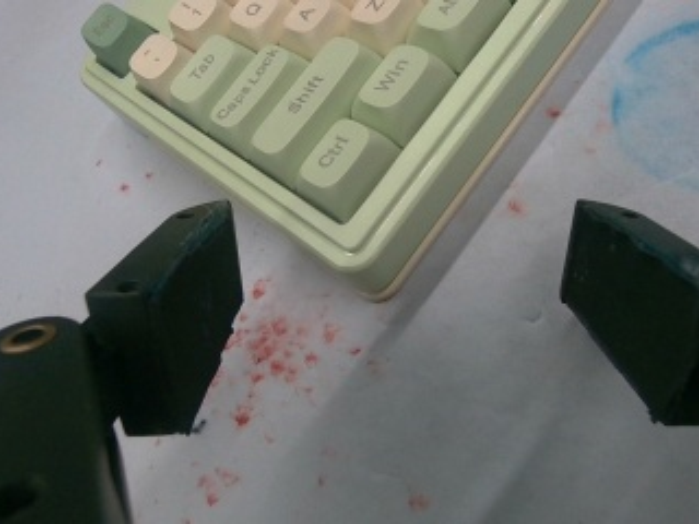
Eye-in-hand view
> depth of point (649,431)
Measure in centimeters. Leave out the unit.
11.7
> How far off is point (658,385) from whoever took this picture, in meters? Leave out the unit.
0.081
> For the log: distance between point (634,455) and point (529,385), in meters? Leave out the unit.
0.029
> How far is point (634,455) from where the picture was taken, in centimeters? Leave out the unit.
11.2
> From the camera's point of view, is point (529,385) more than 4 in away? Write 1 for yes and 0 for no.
1
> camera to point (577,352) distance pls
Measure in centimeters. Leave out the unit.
13.4
